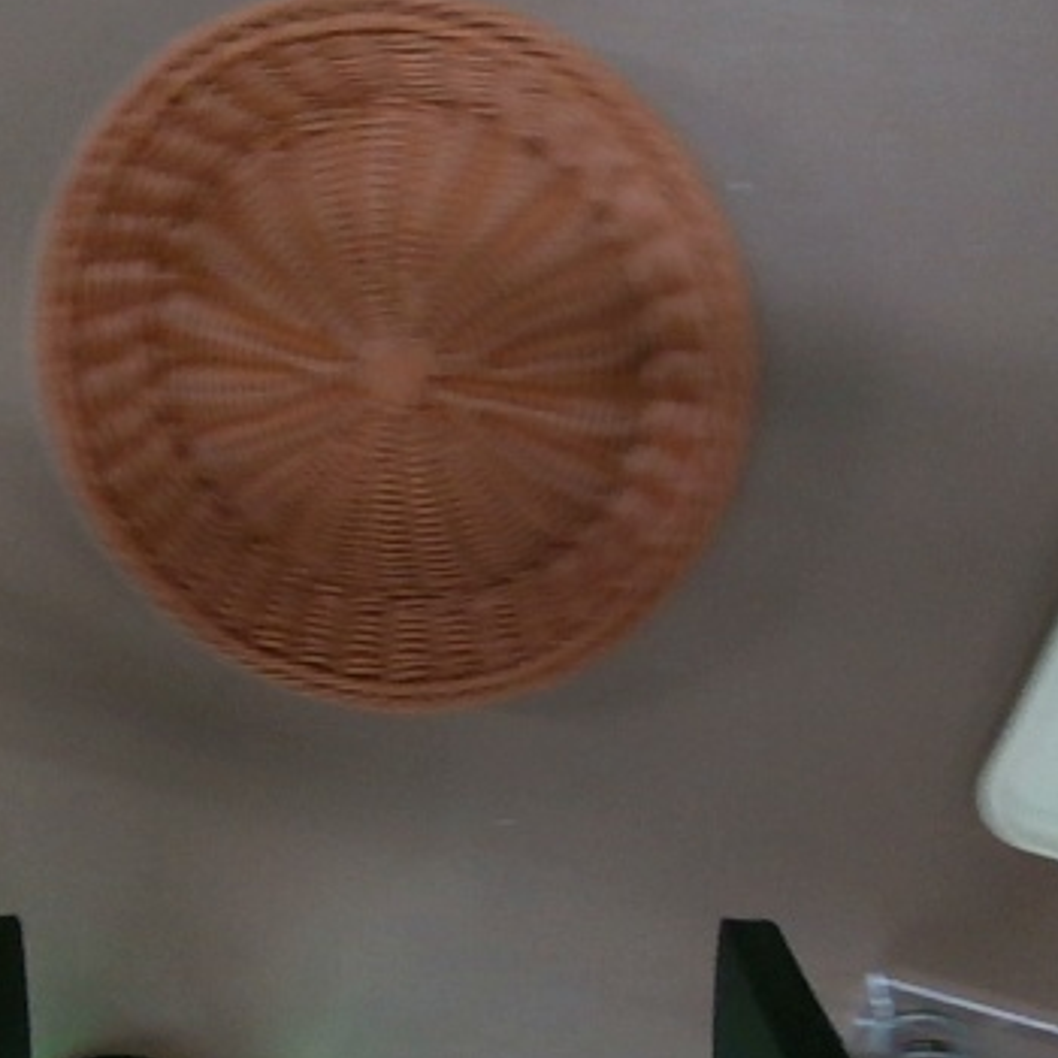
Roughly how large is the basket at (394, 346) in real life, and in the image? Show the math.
Actual size ≈ 28.8 cm
Edges: (137, 88), (654, 606)
Apparent size = sqrt((654 - 137)^2 + (606 - 88)^2) = 732 px
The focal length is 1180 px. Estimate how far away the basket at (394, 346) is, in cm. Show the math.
Distance from the camera = focal length * actual size / apparent size = 1180 * 28.8 / 732 = 46.4 cm
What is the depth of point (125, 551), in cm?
51.9
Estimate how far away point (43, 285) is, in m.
0.48
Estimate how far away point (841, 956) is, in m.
0.60
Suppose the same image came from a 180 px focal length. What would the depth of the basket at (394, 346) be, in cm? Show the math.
Distance from the camera = focal length * actual size / apparent size = 180 * 28.8 / 732 = 7.1 cm
